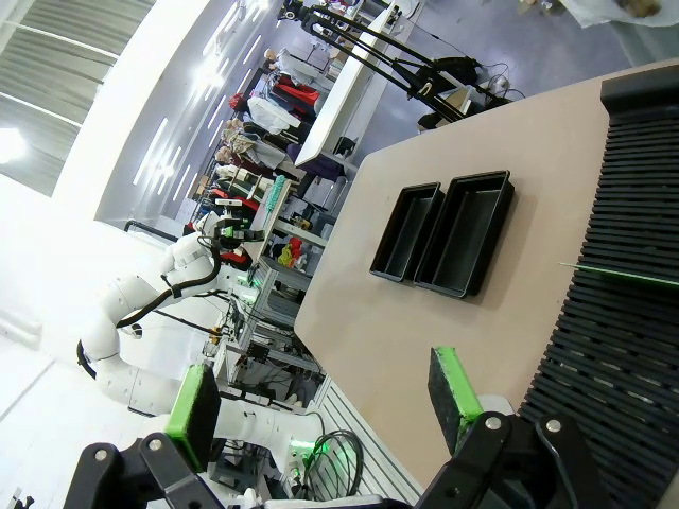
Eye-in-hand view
If you measured straight from the BCB located at (621, 276) to the spot at pixel (81, 273) with a ruler, what would you get (cm)? Round it.
Roughly 456 cm
If you measured straight from the spot at pixel (270, 42) to the spot at pixel (638, 315) with a ruler, what would you get (cm)? Round it.
Roughly 745 cm
If you measured straight from the spot at pixel (184, 27) to the spot at pixel (82, 492) with a ruler, what would you get (cm)? Round it.
Roughly 498 cm
If you measured straight from the spot at pixel (613, 452) to the spot at pixel (327, 367) with a ruler, what would you get (cm)? Round it.
Roughly 66 cm
I want to know how far the spot at pixel (82, 492) is from the camera. (Unit: cm) Round it.
Roughly 7 cm
depth of the BCB located at (621, 276)
(Unit: cm) Round it.
Roughly 28 cm
How far does the camera sit from the spot at pixel (184, 27) (cm)? Round it.
Roughly 371 cm
Hey, which is nearer the camera, the spot at pixel (81, 273) or the spot at pixel (613, 452)?
The spot at pixel (613, 452)
